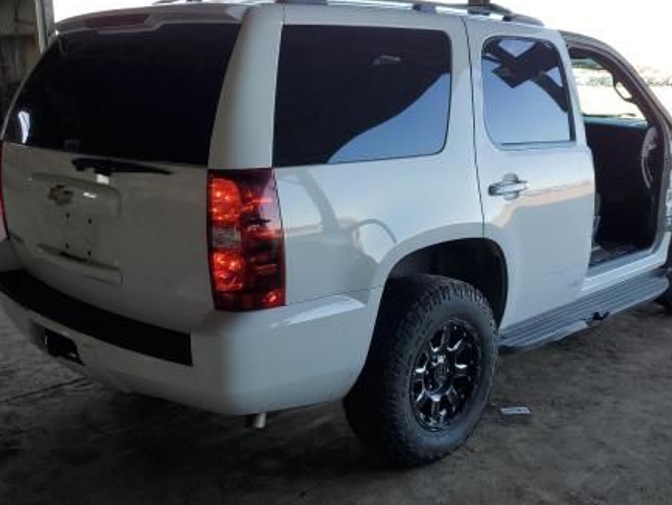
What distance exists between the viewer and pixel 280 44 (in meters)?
2.54

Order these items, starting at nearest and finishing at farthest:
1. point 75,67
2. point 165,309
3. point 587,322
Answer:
1. point 165,309
2. point 75,67
3. point 587,322

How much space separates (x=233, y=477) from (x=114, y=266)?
1017 mm

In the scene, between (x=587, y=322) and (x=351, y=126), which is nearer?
(x=351, y=126)

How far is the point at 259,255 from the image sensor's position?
95.5 inches

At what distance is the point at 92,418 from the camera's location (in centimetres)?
373

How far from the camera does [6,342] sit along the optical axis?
15.7 feet

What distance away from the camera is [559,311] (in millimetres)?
3851

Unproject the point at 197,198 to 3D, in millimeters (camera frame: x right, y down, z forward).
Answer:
(-421, -165, 2421)

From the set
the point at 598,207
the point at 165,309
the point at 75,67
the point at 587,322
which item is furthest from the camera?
the point at 598,207

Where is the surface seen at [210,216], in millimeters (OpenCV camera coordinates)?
(-381, -107, 2402)

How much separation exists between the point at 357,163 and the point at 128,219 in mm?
792

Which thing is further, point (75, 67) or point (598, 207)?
point (598, 207)

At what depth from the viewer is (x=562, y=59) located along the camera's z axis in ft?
12.2

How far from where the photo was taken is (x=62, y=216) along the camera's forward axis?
9.66 ft

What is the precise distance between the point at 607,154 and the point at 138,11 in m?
3.26

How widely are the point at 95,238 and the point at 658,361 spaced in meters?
3.16

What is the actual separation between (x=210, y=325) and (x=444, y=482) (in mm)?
1236

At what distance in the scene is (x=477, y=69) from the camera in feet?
10.4

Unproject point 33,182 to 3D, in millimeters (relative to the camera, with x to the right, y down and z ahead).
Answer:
(-1162, -266, 3096)

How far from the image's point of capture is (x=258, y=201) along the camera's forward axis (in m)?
2.41

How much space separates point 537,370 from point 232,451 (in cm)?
180

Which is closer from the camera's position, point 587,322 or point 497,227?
point 497,227
